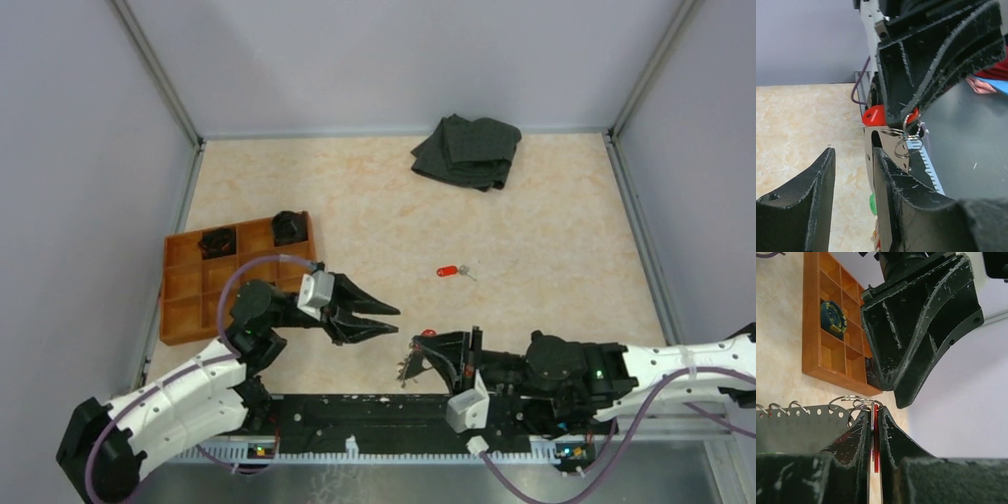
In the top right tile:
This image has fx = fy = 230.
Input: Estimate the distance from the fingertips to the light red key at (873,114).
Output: Roughly 5.1 cm
